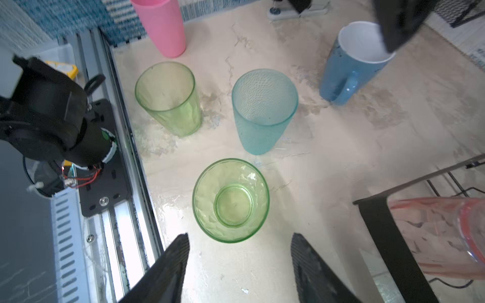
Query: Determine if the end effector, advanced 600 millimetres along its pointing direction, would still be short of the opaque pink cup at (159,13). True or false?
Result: false
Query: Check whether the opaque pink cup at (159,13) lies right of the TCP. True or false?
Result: false
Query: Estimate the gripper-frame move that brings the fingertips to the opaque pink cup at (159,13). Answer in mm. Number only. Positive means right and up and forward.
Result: [-144, 155, 302]
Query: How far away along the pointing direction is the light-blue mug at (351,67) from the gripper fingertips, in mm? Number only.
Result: 217
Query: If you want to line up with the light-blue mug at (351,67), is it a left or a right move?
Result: right
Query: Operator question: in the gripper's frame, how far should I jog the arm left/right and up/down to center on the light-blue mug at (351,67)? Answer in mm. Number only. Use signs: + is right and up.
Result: [164, 77]
